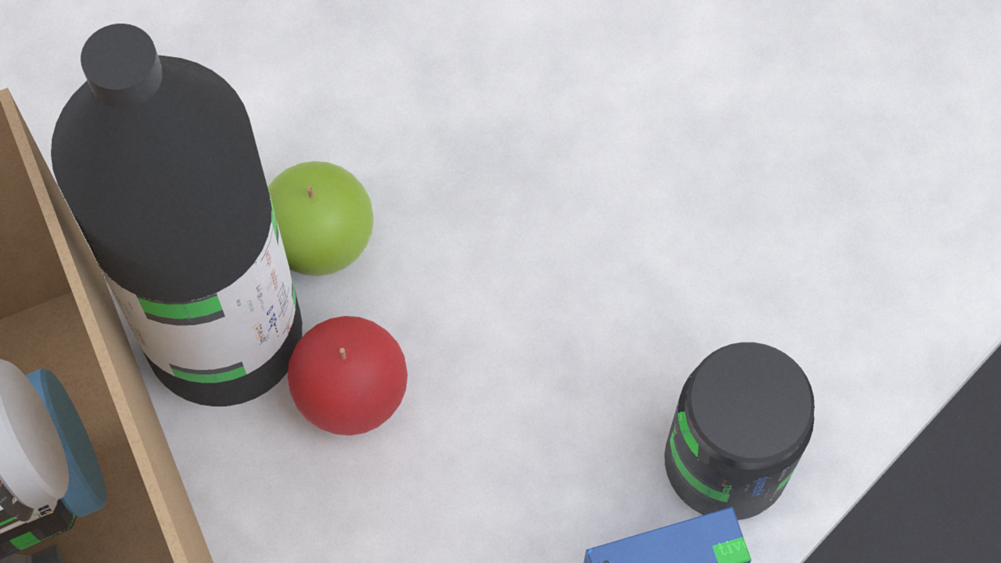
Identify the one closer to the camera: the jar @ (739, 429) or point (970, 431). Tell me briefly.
Comparing the jar @ (739, 429) with point (970, 431), the nearer to the camera is the jar @ (739, 429).
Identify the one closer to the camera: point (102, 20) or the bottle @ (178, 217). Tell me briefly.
Comparing point (102, 20) with the bottle @ (178, 217), the nearer to the camera is the bottle @ (178, 217).
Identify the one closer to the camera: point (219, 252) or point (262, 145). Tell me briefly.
Comparing point (219, 252) with point (262, 145), the nearer to the camera is point (219, 252).
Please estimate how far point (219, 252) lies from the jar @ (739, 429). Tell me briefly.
The vector from point (219, 252) to the jar @ (739, 429) has a length of 264mm.
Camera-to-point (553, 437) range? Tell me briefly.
Relative to the camera, point (553, 437) sits at a depth of 1008mm.
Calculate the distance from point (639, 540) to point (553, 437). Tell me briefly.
Measured in 3D, the distance from point (639, 540) to point (553, 437) is 120mm.
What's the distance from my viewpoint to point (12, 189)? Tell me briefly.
The camera is separated from point (12, 189) by 911mm.
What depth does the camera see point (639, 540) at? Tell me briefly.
The distance from the camera to point (639, 540) is 902mm.
